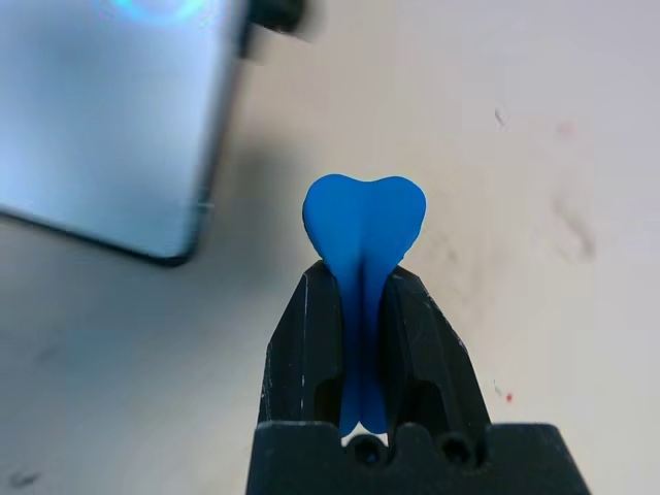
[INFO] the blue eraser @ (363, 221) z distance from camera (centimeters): 10.3
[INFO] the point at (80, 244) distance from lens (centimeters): 15.4
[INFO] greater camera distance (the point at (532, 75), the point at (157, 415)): point at (532, 75)
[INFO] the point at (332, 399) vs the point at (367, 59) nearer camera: point at (332, 399)
